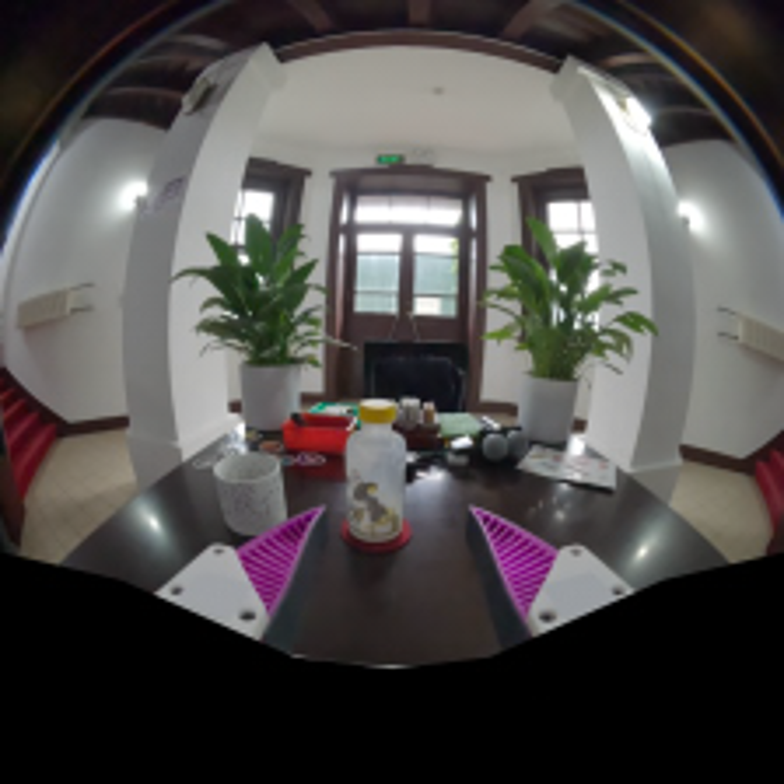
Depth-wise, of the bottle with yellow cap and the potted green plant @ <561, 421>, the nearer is the bottle with yellow cap.
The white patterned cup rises 78 millimeters from the table.
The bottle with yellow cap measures 61 millimeters across.
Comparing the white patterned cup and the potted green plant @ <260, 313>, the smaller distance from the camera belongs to the white patterned cup.
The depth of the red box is 579 millimeters.
